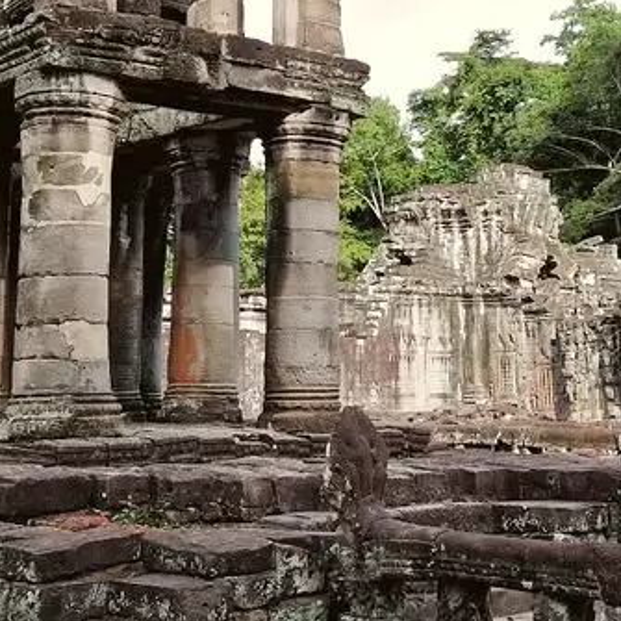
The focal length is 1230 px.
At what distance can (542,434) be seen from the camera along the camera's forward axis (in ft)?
62.5

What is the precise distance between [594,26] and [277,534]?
148ft

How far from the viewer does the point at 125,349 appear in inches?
600

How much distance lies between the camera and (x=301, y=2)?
11513mm

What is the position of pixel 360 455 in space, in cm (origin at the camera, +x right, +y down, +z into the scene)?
(26, 73, 645)

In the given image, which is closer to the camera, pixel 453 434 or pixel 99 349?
pixel 99 349

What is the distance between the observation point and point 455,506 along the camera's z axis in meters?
7.95

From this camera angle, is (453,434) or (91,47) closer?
(91,47)

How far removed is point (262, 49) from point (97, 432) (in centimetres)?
361

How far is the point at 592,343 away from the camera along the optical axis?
2785cm

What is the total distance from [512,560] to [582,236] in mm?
37390

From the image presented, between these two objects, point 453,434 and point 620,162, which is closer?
point 453,434

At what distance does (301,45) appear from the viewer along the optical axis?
11429mm

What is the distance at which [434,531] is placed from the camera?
240 inches

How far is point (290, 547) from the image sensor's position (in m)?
6.20

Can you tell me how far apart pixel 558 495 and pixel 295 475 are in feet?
6.54

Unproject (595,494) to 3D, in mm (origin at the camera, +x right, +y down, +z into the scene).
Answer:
(1962, 1243, 8636)

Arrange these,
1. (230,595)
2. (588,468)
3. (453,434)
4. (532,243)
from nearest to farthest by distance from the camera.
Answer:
(230,595) < (588,468) < (453,434) < (532,243)

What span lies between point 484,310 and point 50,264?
20.2 metres

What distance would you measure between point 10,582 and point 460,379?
23.0 meters

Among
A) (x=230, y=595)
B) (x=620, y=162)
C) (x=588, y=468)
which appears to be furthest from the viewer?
(x=620, y=162)

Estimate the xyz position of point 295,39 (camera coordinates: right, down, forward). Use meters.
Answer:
(-0.14, -2.55, 11.43)

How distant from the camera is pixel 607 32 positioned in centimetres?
4608
